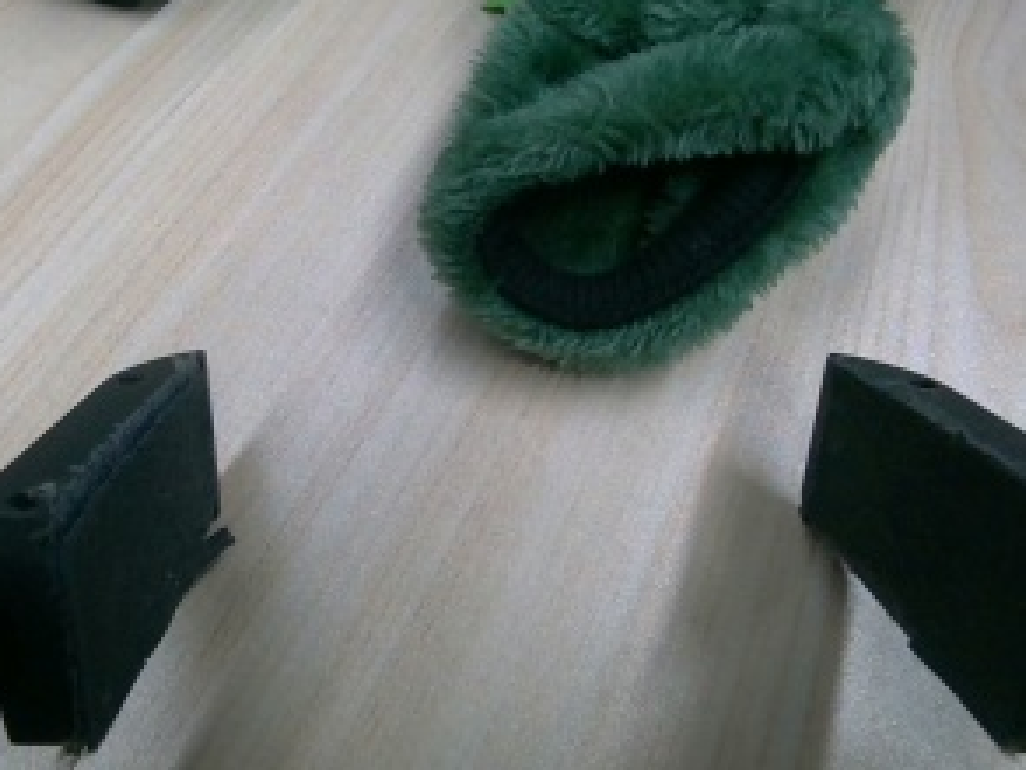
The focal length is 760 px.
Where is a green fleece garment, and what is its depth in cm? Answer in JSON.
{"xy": [684, 103], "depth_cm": 9.4}
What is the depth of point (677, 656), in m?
0.10
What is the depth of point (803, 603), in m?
0.10
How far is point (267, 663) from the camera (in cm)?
9.4
